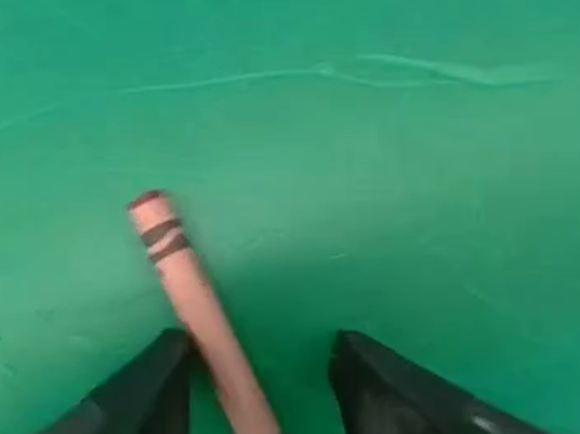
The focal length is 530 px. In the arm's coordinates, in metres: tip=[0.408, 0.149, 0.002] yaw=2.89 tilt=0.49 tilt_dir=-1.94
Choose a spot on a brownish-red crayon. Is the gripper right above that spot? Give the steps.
Brownish-red crayon: pixel (203, 320)
Going straight down, the gripper lands at: (264, 357)
Gap right in the image ≈ -0.013 m
Gap up in the image ≈ 0.007 m
Image right, in the arm's axes = (cos(yaw), sin(yaw)) = (cos(2.89), sin(2.89)) = (-0.969, 0.249)
Image up, in the arm's axes = (-sin(yaw), cos(yaw)) = (-0.249, -0.969)
Move = gap right · image right + gap up · image up = -0.013 · (-0.969, 0.249) + 0.007 · (-0.249, -0.969) = (0.011, -0.010) m
Goal = tip + move = (0.408, 0.149) + (0.011, -0.010) = (0.419, 0.139) m
Distance to move = √(0.011² + (-0.010)²) = 0.015 m
Lined up (within 0.02 m)? 0.015 < 0.02, so yes
